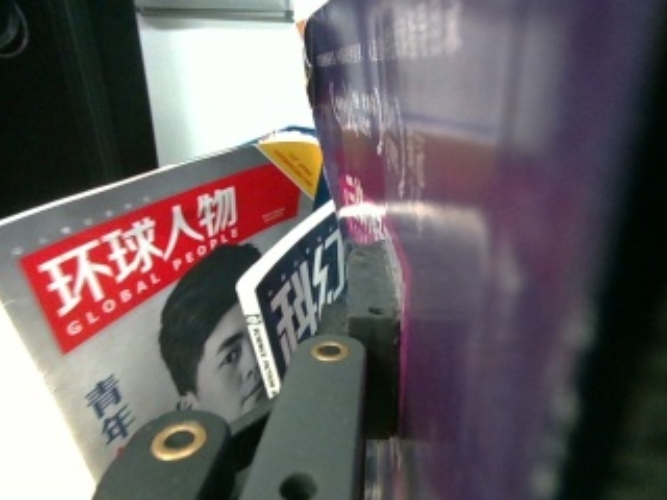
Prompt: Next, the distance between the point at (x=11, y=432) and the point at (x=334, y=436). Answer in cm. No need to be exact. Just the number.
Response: 50

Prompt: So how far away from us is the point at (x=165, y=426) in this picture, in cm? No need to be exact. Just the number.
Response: 7

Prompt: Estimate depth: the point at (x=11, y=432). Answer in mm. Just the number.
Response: 440

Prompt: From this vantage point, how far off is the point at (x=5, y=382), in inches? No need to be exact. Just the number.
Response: 20

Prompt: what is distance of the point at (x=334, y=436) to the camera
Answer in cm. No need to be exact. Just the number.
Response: 6

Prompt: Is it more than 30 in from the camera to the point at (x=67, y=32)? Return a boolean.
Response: True

